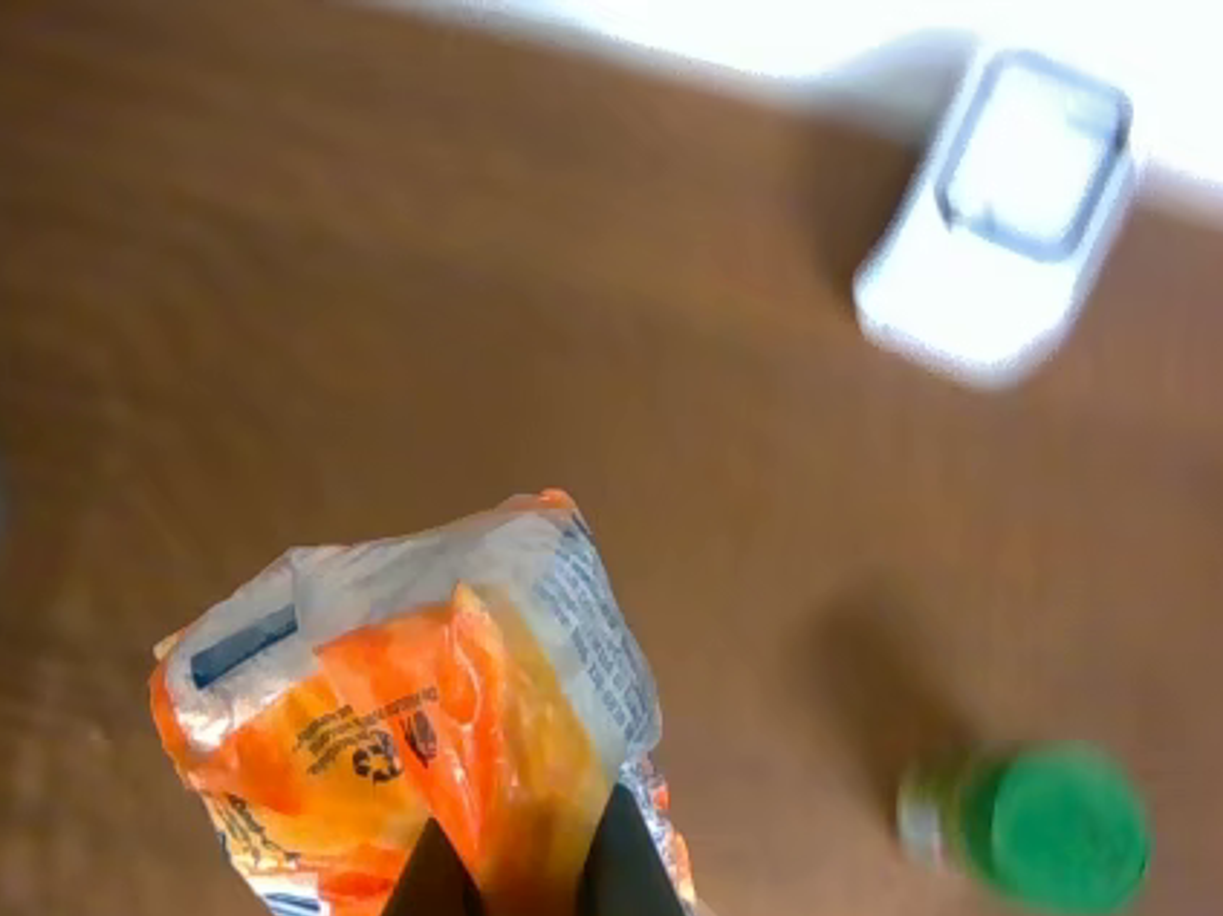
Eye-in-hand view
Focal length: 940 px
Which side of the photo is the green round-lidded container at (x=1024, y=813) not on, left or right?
Left.
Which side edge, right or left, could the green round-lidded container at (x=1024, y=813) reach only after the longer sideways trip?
Left.
